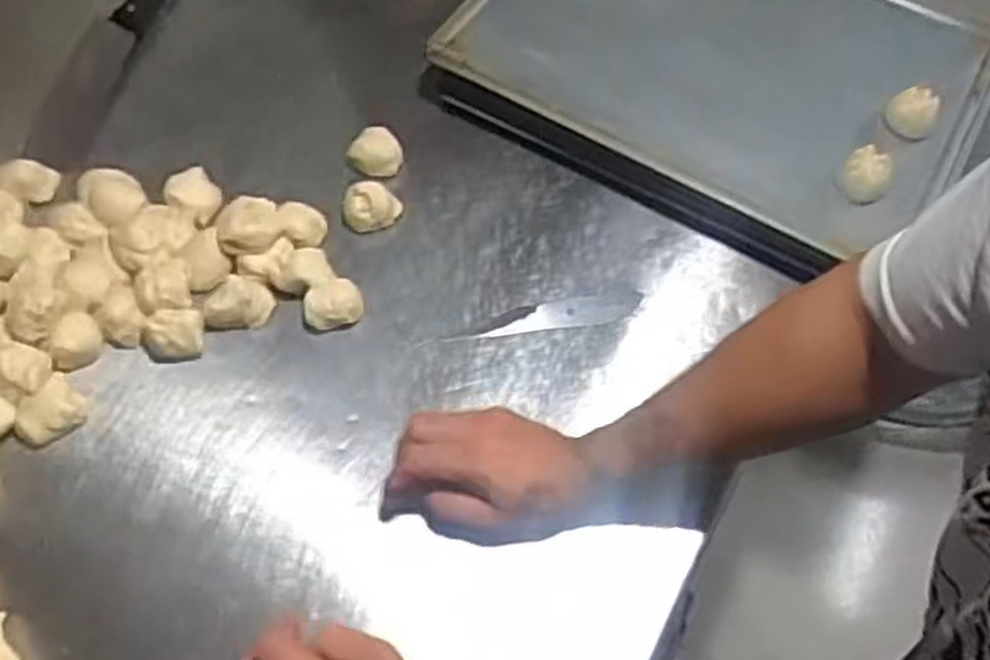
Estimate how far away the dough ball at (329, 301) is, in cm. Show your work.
Endpoints: (302, 304), (363, 304)
True span ~ 5.0 cm
Span in pixels = 363 - 302 = 61 px
Focal length ~ 900 px
Depth = focal length * true span / span in pixels = 900 * 5.0 / 61 = 73.8 cm
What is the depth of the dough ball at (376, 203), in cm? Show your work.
Endpoints: (342, 207), (403, 207)
True span ~ 5.4 cm
Span in pixels = 403 - 342 = 61 px
Depth = focal length * true span / span in pixels = 900 * 5.4 / 61 = 79.7 cm
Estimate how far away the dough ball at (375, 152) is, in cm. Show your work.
Endpoints: (346, 154), (404, 154)
True span ~ 5.3 cm
Span in pixels = 404 - 346 = 58 px
Depth = focal length * true span / span in pixels = 900 * 5.3 / 58 = 82.2 cm
